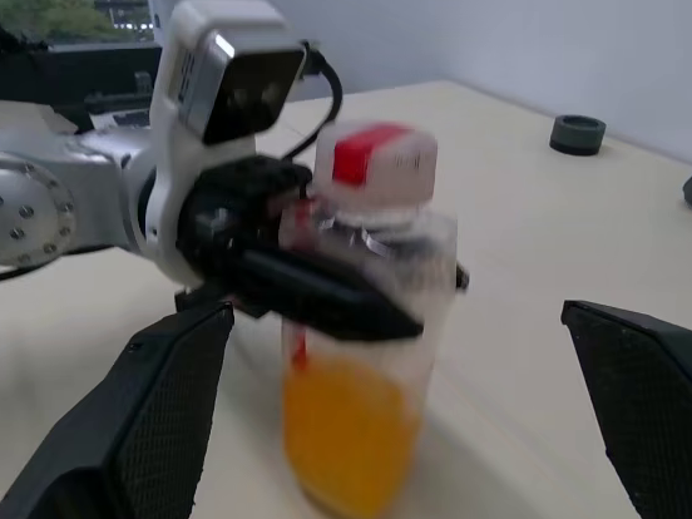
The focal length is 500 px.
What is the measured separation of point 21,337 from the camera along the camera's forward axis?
0.336m

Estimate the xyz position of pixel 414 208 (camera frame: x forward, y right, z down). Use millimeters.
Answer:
(170, 24, -17)

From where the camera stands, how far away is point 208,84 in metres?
0.176

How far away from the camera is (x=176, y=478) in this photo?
0.232ft

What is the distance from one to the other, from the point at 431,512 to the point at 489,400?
0.085 metres

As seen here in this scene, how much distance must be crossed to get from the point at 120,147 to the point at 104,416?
0.658 feet

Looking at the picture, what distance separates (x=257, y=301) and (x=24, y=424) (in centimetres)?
19.2

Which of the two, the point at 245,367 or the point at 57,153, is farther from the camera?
the point at 245,367

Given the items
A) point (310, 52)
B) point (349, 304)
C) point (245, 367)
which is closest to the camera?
point (349, 304)

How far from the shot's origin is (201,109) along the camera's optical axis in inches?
7.20

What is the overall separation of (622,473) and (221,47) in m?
0.166

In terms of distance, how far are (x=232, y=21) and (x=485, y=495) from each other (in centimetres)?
24.0

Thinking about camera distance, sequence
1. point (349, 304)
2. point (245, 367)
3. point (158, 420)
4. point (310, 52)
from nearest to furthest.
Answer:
point (158, 420)
point (349, 304)
point (310, 52)
point (245, 367)

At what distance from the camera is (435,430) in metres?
0.275

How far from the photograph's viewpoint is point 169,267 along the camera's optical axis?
8.54 inches

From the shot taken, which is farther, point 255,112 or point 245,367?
point 245,367

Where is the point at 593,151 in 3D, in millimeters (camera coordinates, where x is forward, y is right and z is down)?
(632, 322, -140)

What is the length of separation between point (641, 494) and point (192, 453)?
2.81 inches

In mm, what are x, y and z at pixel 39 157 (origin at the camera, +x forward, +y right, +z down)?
(227, -141, -47)

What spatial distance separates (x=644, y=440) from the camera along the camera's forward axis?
0.246ft

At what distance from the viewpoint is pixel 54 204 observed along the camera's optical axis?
0.756ft

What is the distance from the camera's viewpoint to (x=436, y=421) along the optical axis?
0.918 feet

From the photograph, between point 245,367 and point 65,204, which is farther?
point 245,367
